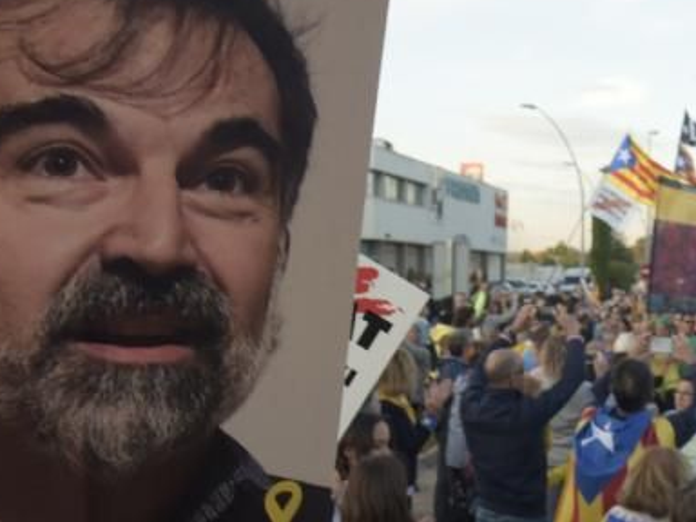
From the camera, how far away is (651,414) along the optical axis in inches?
288

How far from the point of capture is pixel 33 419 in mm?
1882

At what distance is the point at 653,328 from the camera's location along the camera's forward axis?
18.0 m

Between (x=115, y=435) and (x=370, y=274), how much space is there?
260cm

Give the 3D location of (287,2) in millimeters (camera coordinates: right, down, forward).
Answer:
(-90, -410, 1953)

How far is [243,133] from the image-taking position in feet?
6.44

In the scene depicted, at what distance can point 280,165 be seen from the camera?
78.3 inches

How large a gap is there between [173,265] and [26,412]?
318mm

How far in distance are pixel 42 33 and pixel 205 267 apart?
0.42 m

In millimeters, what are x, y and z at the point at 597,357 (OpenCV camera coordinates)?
(3004, 1162, 13770)

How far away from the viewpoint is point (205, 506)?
78.3 inches

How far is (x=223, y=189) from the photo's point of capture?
76.5 inches

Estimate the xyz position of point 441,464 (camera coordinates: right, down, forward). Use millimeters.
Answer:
(751, 1649, 9311)

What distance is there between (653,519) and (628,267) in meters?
64.2

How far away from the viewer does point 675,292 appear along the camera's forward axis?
11.7 m

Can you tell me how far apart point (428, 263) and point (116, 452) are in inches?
2988

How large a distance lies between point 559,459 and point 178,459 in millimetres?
9554

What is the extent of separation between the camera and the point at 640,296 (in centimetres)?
3597
